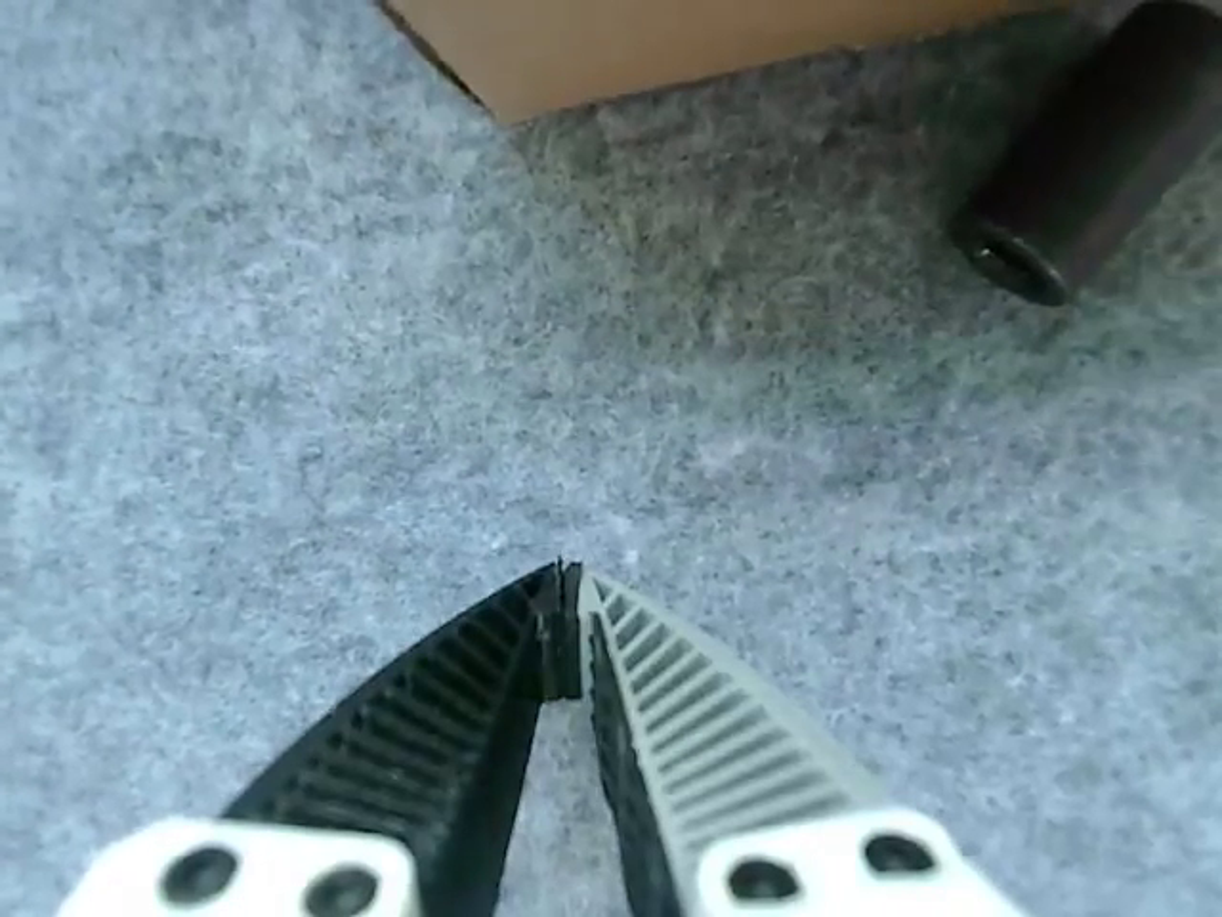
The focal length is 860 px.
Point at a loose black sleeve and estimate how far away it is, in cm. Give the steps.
Position in the image: (1087, 167)
Opposite edges: (1049, 98), (1159, 198)
Apparent size = sqrt((1159 - 1049)^2 + (198 - 98)^2) = 149 px
True size ≈ 1.8 cm
Depth = focal length * true size / apparent size = 860 * 1.8 / 149 = 10.4 cm
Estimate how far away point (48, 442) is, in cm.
13.2
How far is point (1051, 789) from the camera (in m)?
0.124
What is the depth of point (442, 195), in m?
0.123
